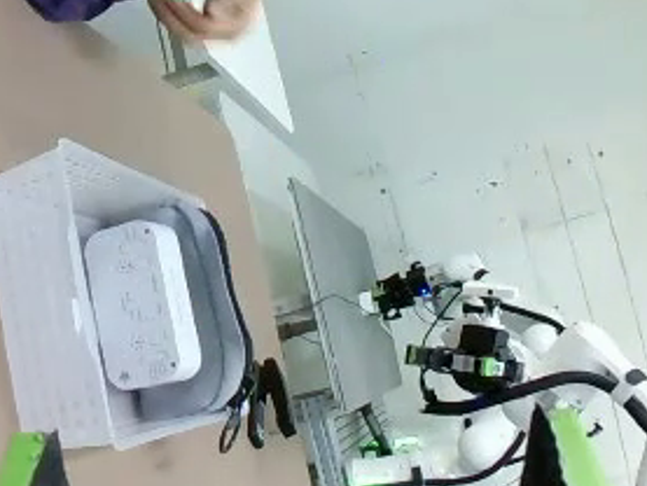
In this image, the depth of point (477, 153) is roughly 141.9 inches.
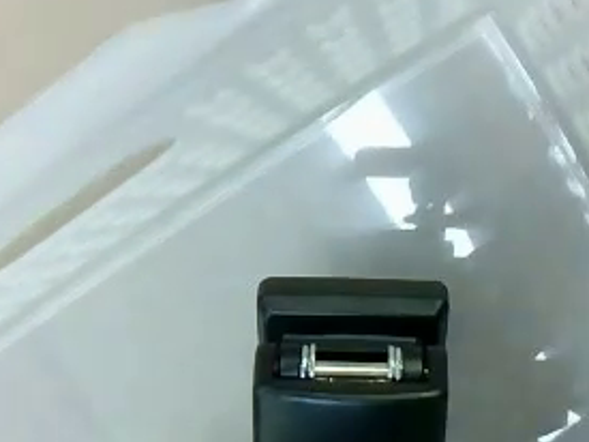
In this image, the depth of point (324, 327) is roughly 5.0 inches.
